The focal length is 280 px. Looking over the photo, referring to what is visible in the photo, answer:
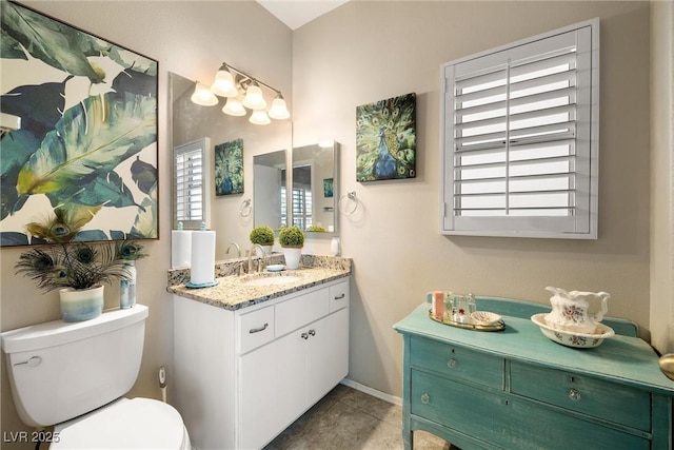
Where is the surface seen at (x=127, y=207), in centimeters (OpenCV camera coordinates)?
(-105, -9, 143)

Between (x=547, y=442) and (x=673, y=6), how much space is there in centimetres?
170

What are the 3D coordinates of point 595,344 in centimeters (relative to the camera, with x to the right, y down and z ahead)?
(106, 49, 116)

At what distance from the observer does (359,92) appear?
2.09 metres

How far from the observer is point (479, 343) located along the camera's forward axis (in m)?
1.26

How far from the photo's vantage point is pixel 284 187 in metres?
2.39

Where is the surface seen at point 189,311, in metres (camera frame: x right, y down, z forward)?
(-0.80, 0.47, 1.53)

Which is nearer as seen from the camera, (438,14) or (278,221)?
(438,14)

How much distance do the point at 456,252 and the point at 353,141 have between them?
1.07 meters

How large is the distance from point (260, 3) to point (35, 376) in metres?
2.56

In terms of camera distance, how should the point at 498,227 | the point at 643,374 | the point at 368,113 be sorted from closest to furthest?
the point at 643,374, the point at 498,227, the point at 368,113

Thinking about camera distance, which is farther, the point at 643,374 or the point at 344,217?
the point at 344,217

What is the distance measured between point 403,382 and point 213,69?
7.23ft

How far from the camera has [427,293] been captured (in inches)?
72.3

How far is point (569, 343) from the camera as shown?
1.20 metres

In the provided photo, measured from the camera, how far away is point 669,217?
107 centimetres

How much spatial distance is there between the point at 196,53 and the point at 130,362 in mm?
1748

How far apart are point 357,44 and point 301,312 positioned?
194 cm

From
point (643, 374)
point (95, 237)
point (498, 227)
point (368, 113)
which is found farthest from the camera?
point (368, 113)

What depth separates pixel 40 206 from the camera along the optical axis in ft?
3.84

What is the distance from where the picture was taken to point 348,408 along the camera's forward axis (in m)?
1.93

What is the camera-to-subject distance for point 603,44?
1.34 m

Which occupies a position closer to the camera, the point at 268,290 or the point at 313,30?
the point at 268,290
